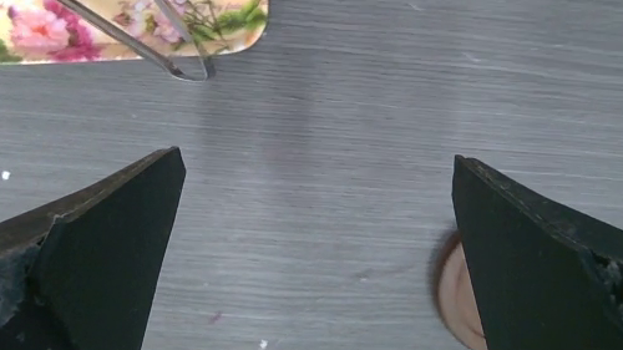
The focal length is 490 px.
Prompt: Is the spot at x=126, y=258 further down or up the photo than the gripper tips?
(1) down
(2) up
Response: 1

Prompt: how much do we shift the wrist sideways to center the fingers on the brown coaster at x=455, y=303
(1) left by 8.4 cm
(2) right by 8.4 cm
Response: 2

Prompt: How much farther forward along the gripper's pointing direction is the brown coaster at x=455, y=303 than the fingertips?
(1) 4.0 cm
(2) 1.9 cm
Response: 2

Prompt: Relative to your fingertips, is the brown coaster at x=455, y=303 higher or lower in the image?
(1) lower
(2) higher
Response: 1

